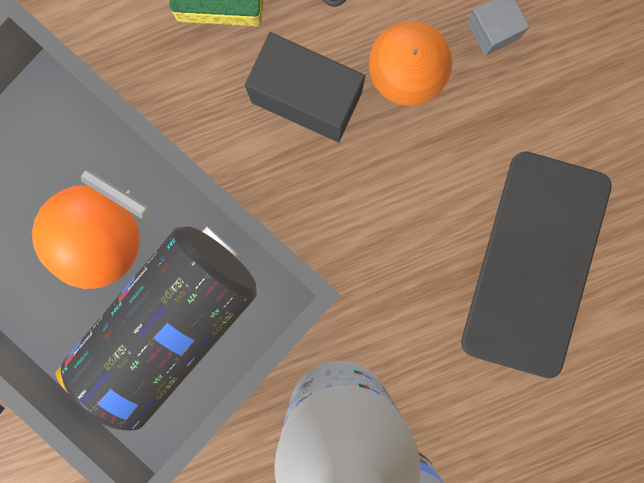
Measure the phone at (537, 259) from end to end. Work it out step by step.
Actual size ≈ 15.7 cm
Endpoints: (508, 366), (565, 161)
Apparent size = √((565 − 508)² + (366 − 161)²) = 213 px
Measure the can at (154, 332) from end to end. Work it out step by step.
Actual size ≈ 13.2 cm
Endpoints: (86, 413), (226, 249)
Apparent size = √((226 − 86)² + (413 − 249)²) = 216 px
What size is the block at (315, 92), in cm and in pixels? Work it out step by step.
Actual size ≈ 7.4 cm
Endpoints: (254, 64), (353, 109)
Apparent size = √((353 − 254)² + (109 − 64)²) = 109 px
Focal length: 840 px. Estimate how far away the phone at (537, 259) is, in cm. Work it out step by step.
Depth = focal length × actual size / apparent size = 840 × 15.7 / 213 = 61.9 cm
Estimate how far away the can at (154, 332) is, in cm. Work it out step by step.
Depth = focal length × actual size / apparent size = 840 × 13.2 / 216 = 51.3 cm
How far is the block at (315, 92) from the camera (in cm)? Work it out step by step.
Depth = focal length × actual size / apparent size = 840 × 7.4 / 109 = 57.0 cm
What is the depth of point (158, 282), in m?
0.498
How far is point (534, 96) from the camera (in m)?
0.631
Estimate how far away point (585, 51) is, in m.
0.633
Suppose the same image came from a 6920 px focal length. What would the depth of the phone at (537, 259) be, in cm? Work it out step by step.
Depth = focal length × actual size / apparent size = 6920 × 15.7 / 213 = 510.1 cm
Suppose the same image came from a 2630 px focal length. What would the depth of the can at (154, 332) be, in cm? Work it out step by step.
Depth = focal length × actual size / apparent size = 2630 × 13.2 / 216 = 160.7 cm
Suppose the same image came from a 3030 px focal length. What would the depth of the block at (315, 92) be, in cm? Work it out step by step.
Depth = focal length × actual size / apparent size = 3030 × 7.4 / 109 = 205.7 cm
